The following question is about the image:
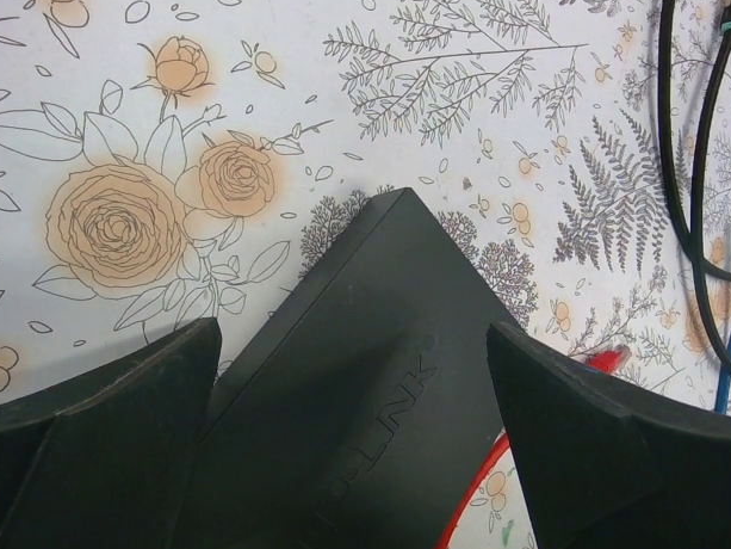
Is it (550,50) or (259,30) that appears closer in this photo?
(259,30)

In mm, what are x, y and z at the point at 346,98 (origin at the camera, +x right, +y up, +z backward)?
(-8, 69, -183)

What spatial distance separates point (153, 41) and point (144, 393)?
11.4 cm

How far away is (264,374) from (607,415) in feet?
0.304

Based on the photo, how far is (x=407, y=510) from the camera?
162 millimetres

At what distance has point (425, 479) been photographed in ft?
0.543

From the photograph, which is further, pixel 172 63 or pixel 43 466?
pixel 172 63

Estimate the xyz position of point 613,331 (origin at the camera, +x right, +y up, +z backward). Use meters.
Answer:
(0.146, -0.033, -0.276)

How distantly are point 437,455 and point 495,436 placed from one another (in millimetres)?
29

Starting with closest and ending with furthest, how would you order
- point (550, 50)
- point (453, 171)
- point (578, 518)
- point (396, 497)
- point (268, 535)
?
point (578, 518), point (268, 535), point (396, 497), point (453, 171), point (550, 50)

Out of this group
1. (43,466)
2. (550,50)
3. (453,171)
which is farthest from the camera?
(550,50)

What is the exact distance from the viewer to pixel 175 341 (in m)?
0.118

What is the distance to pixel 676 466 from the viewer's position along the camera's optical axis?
0.204ft

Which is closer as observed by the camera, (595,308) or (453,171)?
(453,171)

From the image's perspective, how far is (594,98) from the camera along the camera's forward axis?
26.7 centimetres

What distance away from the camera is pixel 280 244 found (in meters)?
0.169

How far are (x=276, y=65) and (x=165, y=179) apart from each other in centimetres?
5.9

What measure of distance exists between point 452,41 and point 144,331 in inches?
7.00

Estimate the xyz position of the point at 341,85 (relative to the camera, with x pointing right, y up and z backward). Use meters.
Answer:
(-0.009, 0.074, -0.182)

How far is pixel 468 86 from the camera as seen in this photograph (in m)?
0.217

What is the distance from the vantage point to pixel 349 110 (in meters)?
0.184

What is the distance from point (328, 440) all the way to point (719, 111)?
0.379 metres

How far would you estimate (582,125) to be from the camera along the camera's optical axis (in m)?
0.261
